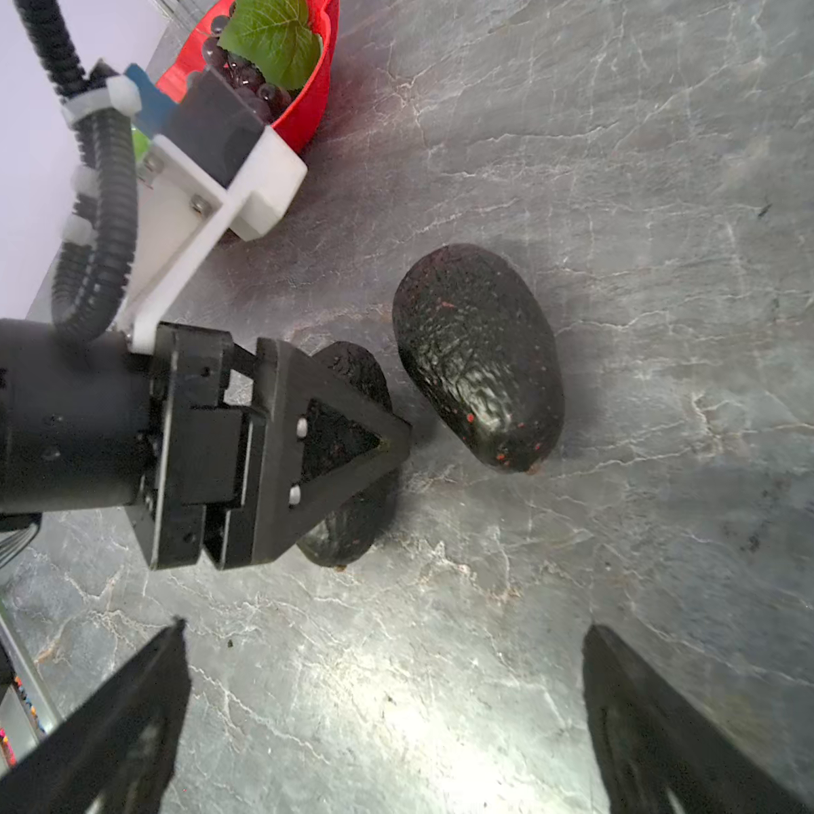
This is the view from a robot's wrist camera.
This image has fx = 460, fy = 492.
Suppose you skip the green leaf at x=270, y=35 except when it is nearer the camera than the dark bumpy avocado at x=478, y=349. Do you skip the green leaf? Yes.
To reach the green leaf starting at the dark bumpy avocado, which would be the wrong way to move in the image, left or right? Right.
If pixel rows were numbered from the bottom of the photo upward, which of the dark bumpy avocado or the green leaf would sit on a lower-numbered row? The dark bumpy avocado.
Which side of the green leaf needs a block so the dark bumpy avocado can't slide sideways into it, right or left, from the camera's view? Right.
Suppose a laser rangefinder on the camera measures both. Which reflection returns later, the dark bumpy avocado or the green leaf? The green leaf.
